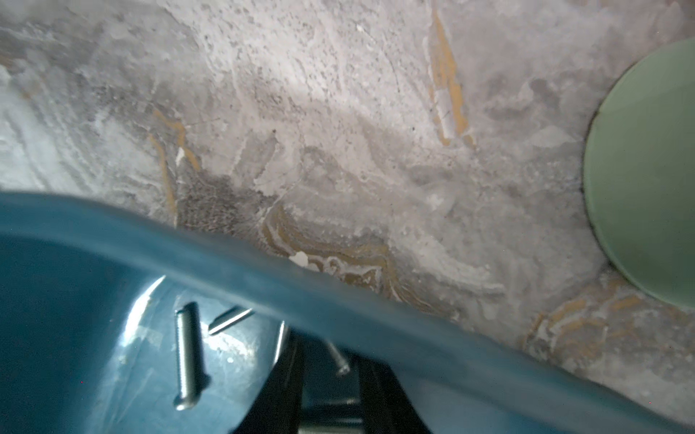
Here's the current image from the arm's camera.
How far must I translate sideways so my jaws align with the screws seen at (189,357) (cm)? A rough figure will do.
6cm left
